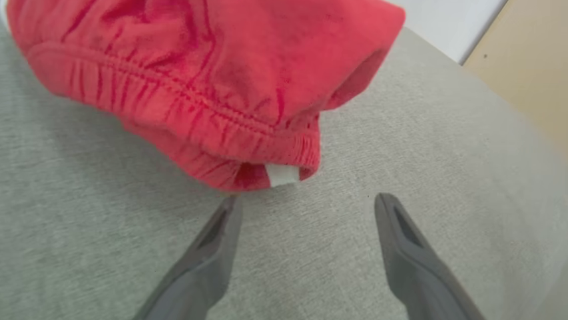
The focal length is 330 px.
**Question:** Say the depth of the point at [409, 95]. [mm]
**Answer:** 335 mm

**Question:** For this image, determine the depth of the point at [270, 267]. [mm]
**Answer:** 145 mm

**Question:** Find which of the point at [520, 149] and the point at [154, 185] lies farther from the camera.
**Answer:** The point at [520, 149]

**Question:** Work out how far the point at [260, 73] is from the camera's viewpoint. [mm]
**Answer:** 105 mm

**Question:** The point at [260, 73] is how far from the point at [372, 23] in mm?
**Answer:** 40 mm

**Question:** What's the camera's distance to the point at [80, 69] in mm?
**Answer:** 108 mm

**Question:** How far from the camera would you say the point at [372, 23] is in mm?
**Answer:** 108 mm

